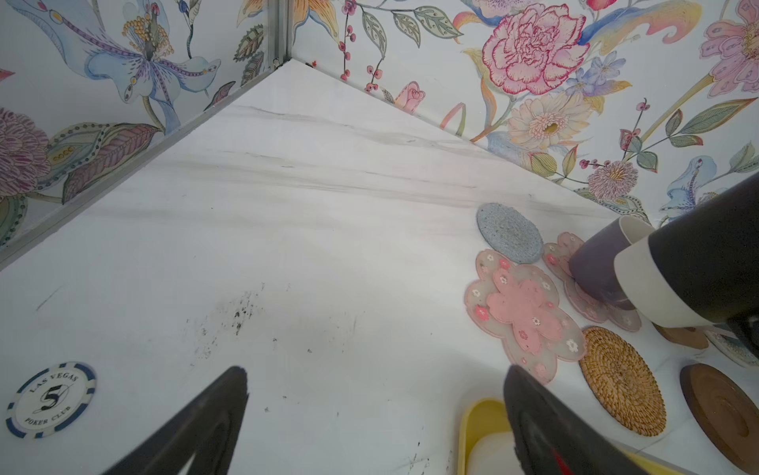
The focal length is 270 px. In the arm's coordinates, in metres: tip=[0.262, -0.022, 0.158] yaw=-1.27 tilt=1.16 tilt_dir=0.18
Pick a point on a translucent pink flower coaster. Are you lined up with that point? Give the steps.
Translucent pink flower coaster: at (526, 313)
Where the gripper would land if lowered vertically: (320, 426)
Offset right in the image ≈ 0.237 m
Offset up in the image ≈ 0.111 m
Image right, in the arm's axes = (cos(yaw), sin(yaw)) = (cos(-1.27), sin(-1.27)) = (0.296, -0.955)
Image up, in the arm's axes = (-sin(yaw), cos(yaw)) = (0.955, 0.296)
Move = offset right · image right + offset up · image up = 0.237 · (0.296, -0.955) + 0.111 · (0.955, 0.296) = (0.176, -0.193) m
New position = tip + move = (0.262, -0.022) + (0.176, -0.193) = (0.438, -0.215) m
Length of the move = √(0.176² + (-0.193)²) = 0.261 m
Lined up (within 0.02 m)? 0.261 ≥ 0.02, so no
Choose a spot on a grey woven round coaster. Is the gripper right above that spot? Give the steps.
Grey woven round coaster: at (509, 232)
Where the gripper would land if lowered vertically: (320, 426)
Offset right in the image ≈ 0.256 m
Offset up in the image ≈ 0.230 m
Image right, in the arm's axes = (cos(yaw), sin(yaw)) = (cos(-1.27), sin(-1.27)) = (0.296, -0.955)
Image up, in the arm's axes = (-sin(yaw), cos(yaw)) = (0.955, 0.296)
Move = offset right · image right + offset up · image up = 0.256 · (0.296, -0.955) + 0.230 · (0.955, 0.296) = (0.295, -0.176) m
New position = tip + move = (0.262, -0.022) + (0.295, -0.176) = (0.557, -0.198) m
Length of the move = √(0.295² + (-0.176)²) = 0.344 m
Lined up (within 0.02 m)? 0.344 ≥ 0.02, so no
